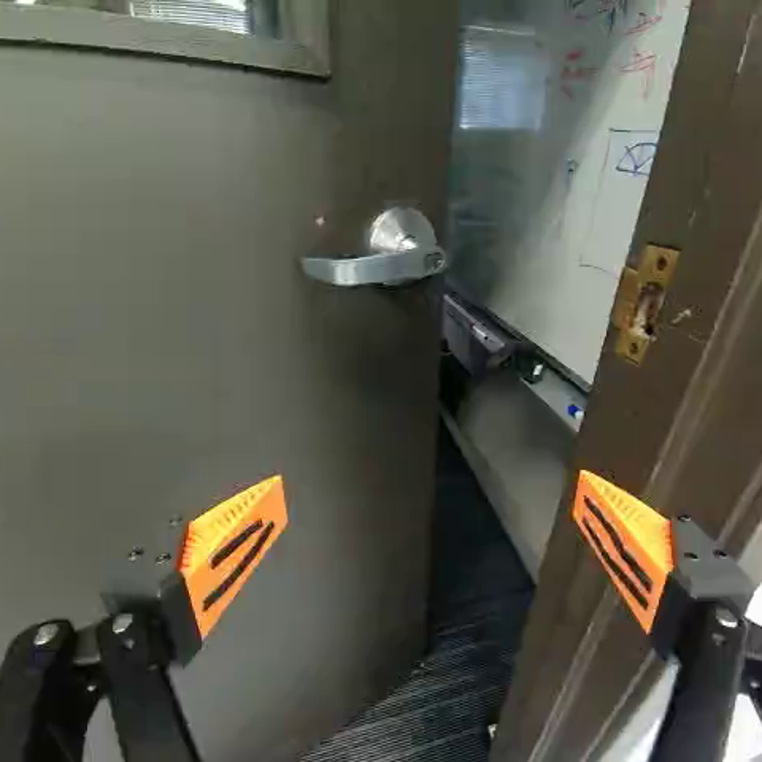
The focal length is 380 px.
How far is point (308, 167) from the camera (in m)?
0.34
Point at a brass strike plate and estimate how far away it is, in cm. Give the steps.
Pixel: (645, 284)
Endpoints: (622, 356), (656, 247)
Size in the image = √((656 − 622)² + (356 − 247)²) = 114 px
True size ≈ 6.6 cm
Depth = focal length × true size / size in the image = 380 × 6.6 / 114 = 22.0 cm
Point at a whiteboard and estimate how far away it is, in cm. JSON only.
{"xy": [564, 78], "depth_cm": 71.1}
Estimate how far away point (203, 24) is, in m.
0.28
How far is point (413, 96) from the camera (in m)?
0.37
